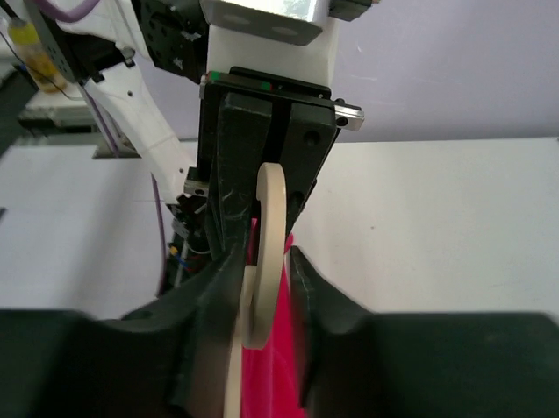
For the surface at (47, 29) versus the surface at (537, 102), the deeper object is the surface at (537, 102).
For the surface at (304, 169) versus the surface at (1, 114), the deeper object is the surface at (1, 114).
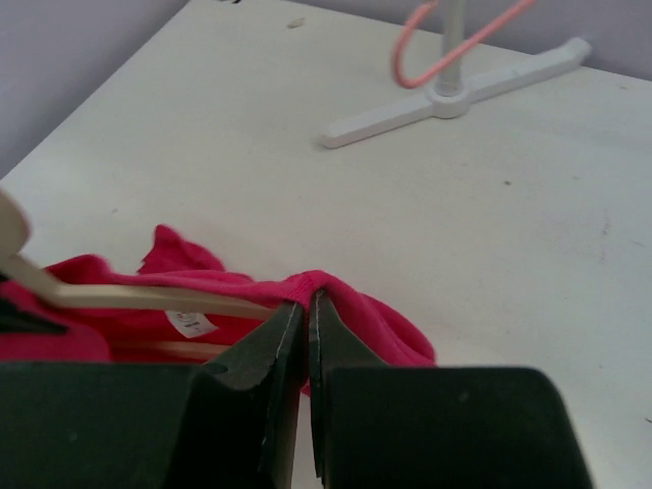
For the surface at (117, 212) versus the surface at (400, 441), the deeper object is the surface at (117, 212).
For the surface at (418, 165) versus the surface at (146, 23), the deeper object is the surface at (146, 23).
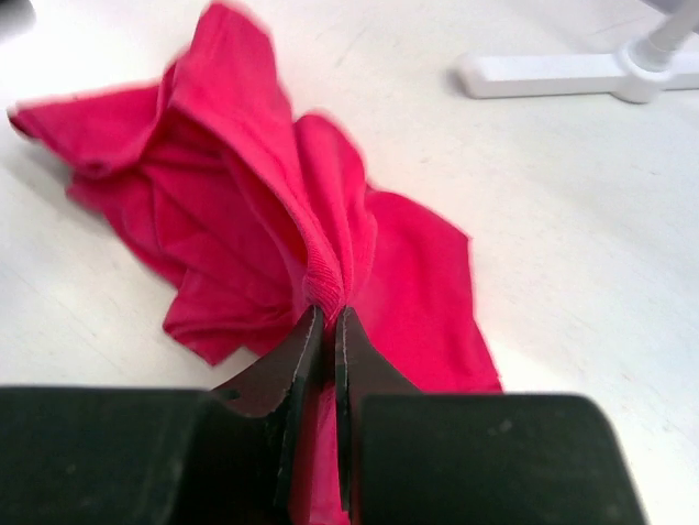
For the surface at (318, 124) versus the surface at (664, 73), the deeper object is the surface at (664, 73).
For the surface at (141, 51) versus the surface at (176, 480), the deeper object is the surface at (141, 51).
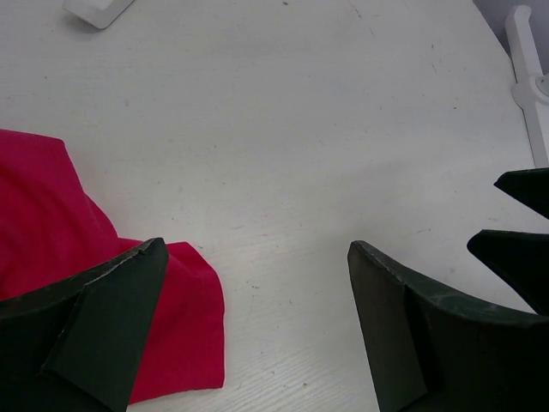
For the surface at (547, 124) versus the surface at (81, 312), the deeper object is the surface at (547, 124).
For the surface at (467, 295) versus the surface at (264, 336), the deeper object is the surface at (264, 336).
